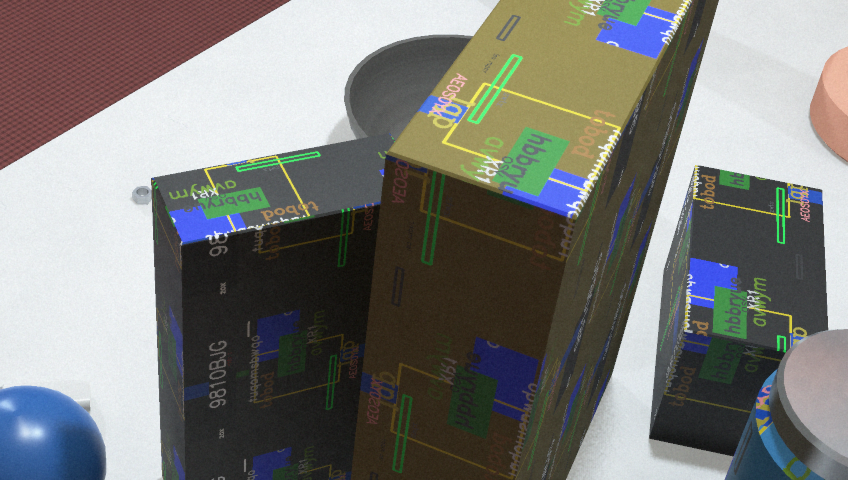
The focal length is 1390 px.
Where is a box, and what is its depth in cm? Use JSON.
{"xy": [734, 302], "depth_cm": 63.6}
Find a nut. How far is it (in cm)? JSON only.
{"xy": [142, 191], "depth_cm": 76.2}
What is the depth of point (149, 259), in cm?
72.7
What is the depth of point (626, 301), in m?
0.627
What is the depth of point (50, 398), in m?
0.570
